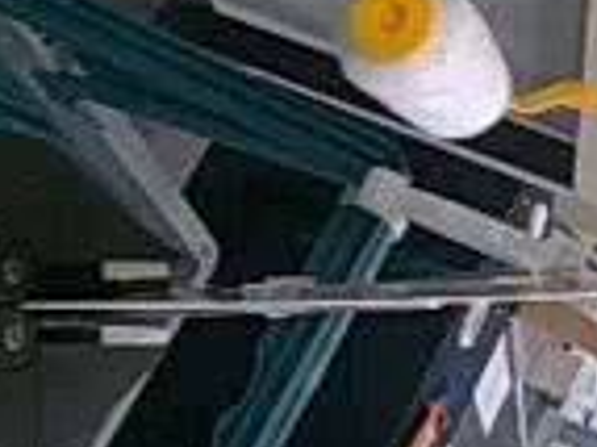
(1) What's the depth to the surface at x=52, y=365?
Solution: 14.0 centimeters
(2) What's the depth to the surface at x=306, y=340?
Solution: 21.3 centimeters
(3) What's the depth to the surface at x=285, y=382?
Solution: 21.0 centimeters
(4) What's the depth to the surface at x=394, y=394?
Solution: 154.5 centimeters
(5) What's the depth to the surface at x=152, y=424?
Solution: 161.9 centimeters
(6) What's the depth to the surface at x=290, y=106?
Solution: 23.8 centimeters
